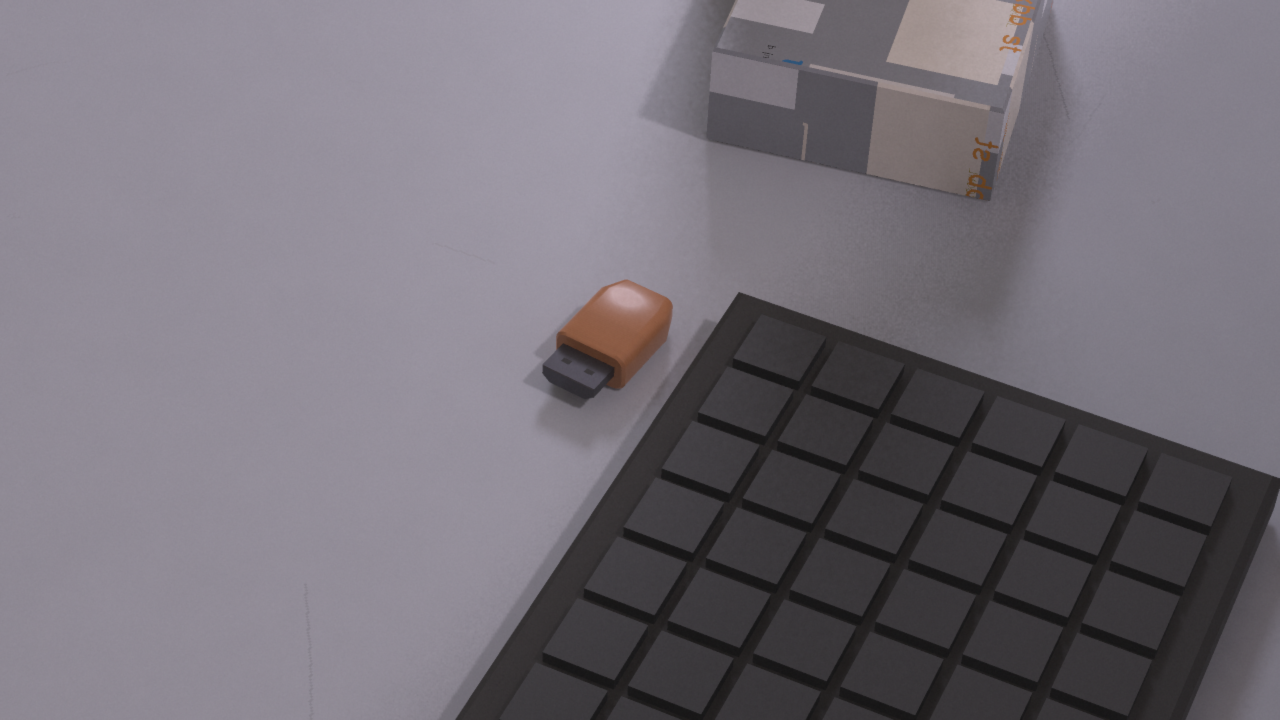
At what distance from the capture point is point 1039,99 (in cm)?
72.0

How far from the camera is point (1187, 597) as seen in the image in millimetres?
581

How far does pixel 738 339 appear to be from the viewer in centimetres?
63.1

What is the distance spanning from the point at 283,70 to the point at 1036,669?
268 millimetres

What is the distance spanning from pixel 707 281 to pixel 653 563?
0.352 ft

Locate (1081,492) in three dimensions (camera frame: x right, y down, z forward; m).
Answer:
(0.095, 0.028, 0.597)

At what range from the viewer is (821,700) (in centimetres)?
55.8

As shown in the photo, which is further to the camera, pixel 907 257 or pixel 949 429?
pixel 907 257

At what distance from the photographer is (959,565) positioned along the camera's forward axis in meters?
0.581

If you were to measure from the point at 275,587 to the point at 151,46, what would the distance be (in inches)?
7.46

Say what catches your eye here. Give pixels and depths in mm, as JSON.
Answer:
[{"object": "plug", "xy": [609, 339], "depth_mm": 635}]

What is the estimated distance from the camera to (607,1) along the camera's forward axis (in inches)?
29.23

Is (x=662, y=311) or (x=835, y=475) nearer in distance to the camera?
(x=835, y=475)

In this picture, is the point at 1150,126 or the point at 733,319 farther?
the point at 1150,126

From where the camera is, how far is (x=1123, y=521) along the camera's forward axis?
0.596 metres

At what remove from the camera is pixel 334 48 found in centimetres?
72.4

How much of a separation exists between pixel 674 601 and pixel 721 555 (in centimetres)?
1.4

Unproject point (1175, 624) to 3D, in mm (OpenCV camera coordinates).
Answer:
(111, 55, 576)
